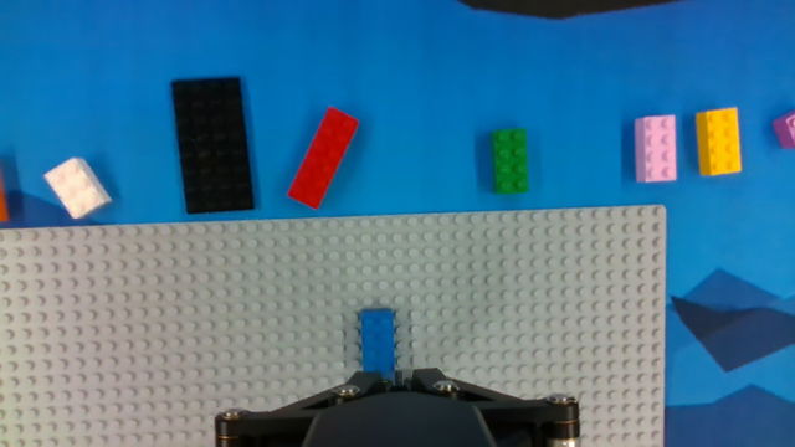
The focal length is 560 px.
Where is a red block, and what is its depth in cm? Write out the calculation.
Position in the image: (324, 157)
Edge pixels: (301, 201), (345, 113)
Span in pixels = √((345 - 301)² + (201 - 113)²) = 98 px
Real span ≈ 4.7 cm
Depth = focal length × real span / span in pixels = 560 × 4.7 / 98 = 26.9 cm
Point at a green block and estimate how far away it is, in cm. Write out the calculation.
Position in the image: (509, 162)
Edge pixels: (507, 130), (512, 193)
Span in pixels = √((512 - 507)² + (193 - 130)²) = 63 px
Real span ≈ 3.1 cm
Depth = focal length × real span / span in pixels = 560 × 3.1 / 63 = 27.6 cm
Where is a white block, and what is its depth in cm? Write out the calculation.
Position in the image: (78, 186)
Edge pixels: (61, 162), (93, 211)
Span in pixels = √((93 - 61)² + (211 - 162)²) = 59 px
Real span ≈ 2.7 cm
Depth = focal length × real span / span in pixels = 560 × 2.7 / 59 = 25.6 cm
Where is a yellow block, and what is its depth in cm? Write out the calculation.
Position in the image: (718, 140)
Edge pixels: (716, 110), (721, 174)
Span in pixels = √((721 - 716)² + (174 - 110)²) = 64 px
Real span ≈ 3.2 cm
Depth = focal length × real span / span in pixels = 560 × 3.2 / 64 = 28.0 cm
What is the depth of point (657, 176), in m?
0.283
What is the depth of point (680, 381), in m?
0.301
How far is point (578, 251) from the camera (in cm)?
29.0
